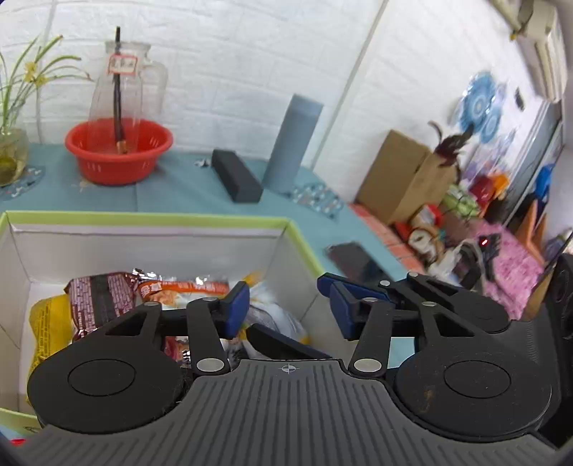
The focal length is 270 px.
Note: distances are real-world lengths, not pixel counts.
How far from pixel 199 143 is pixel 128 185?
212 mm

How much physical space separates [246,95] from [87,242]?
1.445ft

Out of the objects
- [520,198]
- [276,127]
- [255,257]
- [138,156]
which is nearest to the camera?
[255,257]

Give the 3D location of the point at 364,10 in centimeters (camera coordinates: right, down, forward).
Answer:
(16.8, -50.3, 45.7)

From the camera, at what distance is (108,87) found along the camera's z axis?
30.3 cm

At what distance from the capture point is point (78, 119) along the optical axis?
0.361 m

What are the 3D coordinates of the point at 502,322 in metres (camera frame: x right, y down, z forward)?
(0.128, 0.059, 0.117)

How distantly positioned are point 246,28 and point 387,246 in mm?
610

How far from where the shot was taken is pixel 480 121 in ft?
3.058

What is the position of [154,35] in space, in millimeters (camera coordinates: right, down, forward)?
(-248, -340, 340)

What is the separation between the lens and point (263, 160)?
24.38 inches

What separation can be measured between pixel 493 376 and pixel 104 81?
19.68 inches

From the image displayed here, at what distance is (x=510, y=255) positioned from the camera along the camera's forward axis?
120.5 centimetres

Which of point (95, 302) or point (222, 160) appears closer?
point (95, 302)

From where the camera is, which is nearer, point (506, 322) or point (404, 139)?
point (506, 322)

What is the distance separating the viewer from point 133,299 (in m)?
0.173

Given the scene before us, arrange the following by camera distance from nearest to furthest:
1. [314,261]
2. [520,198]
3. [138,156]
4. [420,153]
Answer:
1. [314,261]
2. [138,156]
3. [420,153]
4. [520,198]

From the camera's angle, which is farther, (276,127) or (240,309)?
(276,127)

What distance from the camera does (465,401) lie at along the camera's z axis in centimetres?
4.1

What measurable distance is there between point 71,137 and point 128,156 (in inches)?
5.03

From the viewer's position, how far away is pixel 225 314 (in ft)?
0.322

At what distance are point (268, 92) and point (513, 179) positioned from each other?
214.6cm

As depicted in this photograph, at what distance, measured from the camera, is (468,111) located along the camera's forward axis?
0.851 meters
